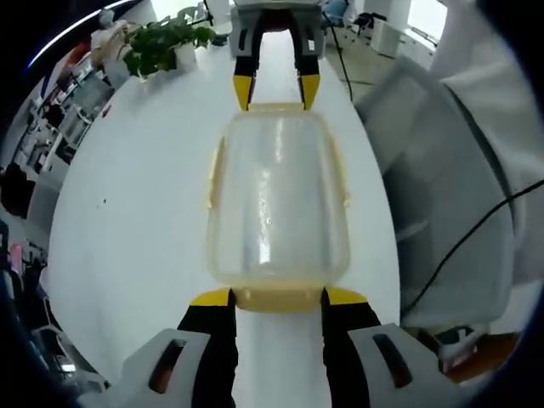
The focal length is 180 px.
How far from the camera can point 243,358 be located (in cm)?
17.8

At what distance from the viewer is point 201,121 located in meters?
0.343

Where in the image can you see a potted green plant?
[166,42]

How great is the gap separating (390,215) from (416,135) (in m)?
0.156

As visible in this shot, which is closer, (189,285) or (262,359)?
(262,359)

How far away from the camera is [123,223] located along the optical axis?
0.871 ft

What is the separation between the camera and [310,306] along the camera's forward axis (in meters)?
0.118

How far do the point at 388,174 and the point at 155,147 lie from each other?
0.494 metres

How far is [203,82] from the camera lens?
422 mm

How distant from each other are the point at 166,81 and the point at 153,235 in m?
0.626

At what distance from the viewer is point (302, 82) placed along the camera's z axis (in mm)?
159

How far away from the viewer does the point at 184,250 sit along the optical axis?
24.1cm

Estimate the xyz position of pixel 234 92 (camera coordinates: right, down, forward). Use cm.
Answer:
(-10.5, -28.1, 37.7)

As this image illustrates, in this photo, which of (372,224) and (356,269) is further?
(372,224)

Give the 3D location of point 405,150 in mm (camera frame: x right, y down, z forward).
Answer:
(235, -98, 255)

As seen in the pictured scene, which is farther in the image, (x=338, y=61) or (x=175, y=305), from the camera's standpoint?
(x=338, y=61)

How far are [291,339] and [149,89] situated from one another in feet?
2.932

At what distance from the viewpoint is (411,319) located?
17.4cm
